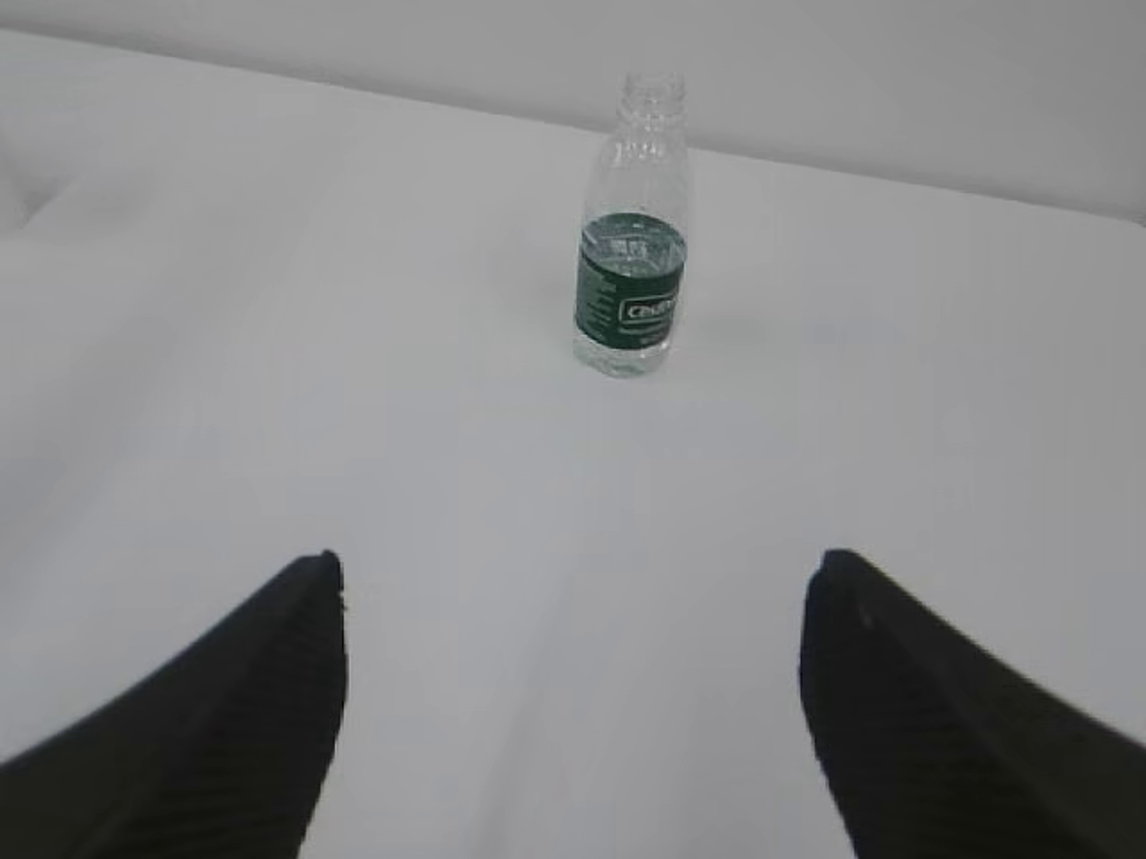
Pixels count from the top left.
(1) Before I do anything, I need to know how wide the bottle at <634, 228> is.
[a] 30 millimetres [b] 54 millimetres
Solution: [b]
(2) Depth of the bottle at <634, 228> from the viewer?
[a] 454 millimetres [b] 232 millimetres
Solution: [a]
